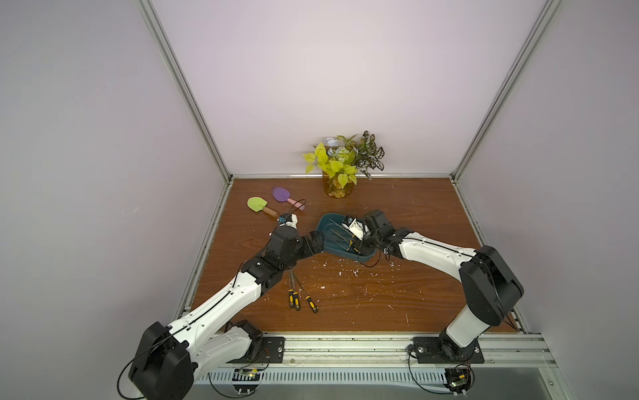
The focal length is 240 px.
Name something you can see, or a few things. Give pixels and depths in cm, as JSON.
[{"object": "green toy shovel", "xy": [258, 204], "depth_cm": 112.6}, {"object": "aluminium front rail", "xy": [291, 350], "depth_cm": 76.7}, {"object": "amber vase with plants", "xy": [341, 158], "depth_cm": 103.8}]
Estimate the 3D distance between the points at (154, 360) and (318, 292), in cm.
51.9
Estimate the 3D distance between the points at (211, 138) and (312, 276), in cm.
74.7
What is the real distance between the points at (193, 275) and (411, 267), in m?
0.864
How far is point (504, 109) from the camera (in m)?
0.939
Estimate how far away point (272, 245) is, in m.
0.610
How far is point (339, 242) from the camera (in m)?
0.983
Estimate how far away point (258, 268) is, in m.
0.585
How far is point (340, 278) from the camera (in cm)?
90.5
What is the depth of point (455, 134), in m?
1.081
